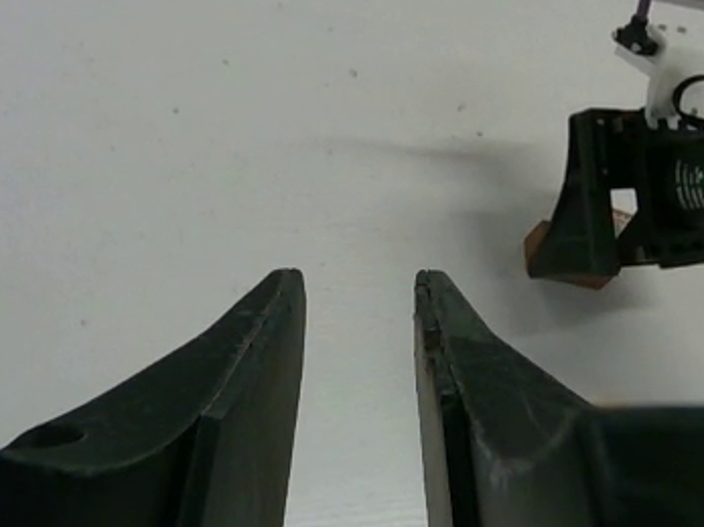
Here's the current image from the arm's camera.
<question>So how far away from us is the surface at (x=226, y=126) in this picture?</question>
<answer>~53.6 centimetres</answer>
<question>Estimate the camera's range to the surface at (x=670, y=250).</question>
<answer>~45.6 centimetres</answer>
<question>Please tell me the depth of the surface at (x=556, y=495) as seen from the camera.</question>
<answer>~4.1 centimetres</answer>
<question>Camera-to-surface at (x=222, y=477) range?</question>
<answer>~8.1 centimetres</answer>
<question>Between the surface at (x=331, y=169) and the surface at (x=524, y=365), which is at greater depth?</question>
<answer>the surface at (x=331, y=169)</answer>
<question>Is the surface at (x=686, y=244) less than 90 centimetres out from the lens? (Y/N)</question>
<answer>Y</answer>
